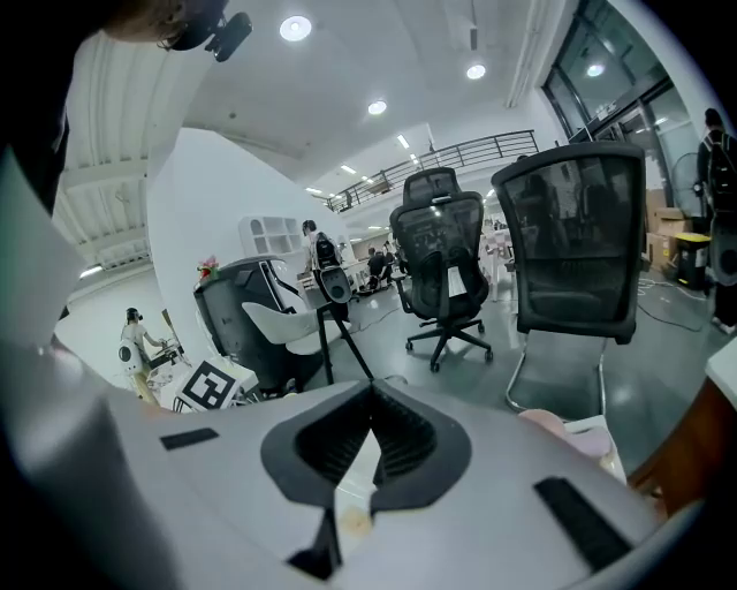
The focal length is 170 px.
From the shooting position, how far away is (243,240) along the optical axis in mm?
2147

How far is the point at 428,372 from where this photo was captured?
1.066m

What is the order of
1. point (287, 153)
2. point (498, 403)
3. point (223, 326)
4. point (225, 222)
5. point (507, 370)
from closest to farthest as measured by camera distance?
point (498, 403), point (507, 370), point (223, 326), point (225, 222), point (287, 153)

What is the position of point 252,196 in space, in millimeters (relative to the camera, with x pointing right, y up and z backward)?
(-1976, 1641, -2305)

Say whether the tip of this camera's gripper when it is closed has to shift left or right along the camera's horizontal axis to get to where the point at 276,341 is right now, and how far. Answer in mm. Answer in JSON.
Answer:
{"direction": "left", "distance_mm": 525}

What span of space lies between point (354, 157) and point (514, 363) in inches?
288.97

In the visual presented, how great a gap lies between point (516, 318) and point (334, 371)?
1337mm

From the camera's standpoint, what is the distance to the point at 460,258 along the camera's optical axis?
2.928 feet

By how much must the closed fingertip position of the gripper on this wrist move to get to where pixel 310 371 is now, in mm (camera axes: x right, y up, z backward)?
(-520, -598, -1258)

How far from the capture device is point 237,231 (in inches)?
80.90

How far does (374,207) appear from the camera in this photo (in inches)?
228.02

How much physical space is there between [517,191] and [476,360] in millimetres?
1011

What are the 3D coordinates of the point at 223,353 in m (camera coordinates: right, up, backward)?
(-1.169, -0.456, -1.085)

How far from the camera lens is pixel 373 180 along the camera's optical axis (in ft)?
19.166

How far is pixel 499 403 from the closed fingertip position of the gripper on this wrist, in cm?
97.3

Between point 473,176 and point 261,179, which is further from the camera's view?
point 473,176

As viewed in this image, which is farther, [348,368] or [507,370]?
[348,368]

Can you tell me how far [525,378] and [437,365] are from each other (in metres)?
0.539

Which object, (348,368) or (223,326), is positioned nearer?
(223,326)

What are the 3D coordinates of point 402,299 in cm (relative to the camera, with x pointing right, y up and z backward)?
(21.9, -2.6, -123.6)

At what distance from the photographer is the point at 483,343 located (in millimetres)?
1006

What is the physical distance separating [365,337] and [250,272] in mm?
1299

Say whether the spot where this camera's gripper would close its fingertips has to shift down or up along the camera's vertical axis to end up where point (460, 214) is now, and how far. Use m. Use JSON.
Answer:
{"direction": "up", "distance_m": 0.473}

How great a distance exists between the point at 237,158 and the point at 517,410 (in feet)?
14.483

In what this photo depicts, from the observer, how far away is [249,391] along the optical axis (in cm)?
60.5

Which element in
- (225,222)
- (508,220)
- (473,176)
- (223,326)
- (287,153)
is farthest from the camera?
(287,153)

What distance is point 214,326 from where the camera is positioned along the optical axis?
1039mm
